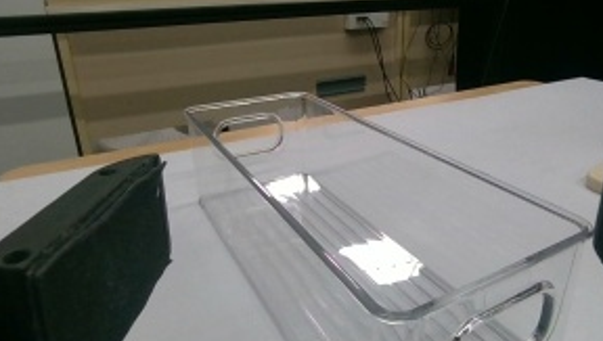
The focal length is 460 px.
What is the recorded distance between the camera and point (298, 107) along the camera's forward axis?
0.37 meters

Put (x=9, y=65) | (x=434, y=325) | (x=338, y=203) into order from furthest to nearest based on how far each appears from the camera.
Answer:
(x=9, y=65)
(x=338, y=203)
(x=434, y=325)

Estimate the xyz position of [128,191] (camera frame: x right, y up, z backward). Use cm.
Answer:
(-2.9, -0.3, -8.0)

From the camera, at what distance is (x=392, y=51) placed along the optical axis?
1776 millimetres

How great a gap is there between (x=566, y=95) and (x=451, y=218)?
47.6 cm

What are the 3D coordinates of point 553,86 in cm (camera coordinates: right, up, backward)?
(37.0, 12.2, -63.2)

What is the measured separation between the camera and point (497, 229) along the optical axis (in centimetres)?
20.7

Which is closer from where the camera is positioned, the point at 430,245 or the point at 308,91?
the point at 430,245

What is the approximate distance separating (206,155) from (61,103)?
1.22 metres

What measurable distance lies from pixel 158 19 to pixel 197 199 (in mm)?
858

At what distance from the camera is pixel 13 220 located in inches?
13.87

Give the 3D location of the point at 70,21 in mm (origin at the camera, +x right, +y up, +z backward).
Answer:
(-509, 329, -1017)

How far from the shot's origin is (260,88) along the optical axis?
161.6 centimetres

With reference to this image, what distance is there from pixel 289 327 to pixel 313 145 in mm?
176

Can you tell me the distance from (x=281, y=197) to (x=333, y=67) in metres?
1.41

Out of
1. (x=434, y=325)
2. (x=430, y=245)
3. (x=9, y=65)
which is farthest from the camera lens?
(x=9, y=65)

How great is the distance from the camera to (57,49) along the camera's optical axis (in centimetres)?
130.9

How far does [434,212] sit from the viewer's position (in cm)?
24.8

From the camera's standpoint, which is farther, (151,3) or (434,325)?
(151,3)

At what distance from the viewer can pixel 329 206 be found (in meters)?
0.34

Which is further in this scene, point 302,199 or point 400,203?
point 302,199

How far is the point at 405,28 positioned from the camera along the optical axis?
1.76 metres

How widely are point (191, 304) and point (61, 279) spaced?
8.22 inches
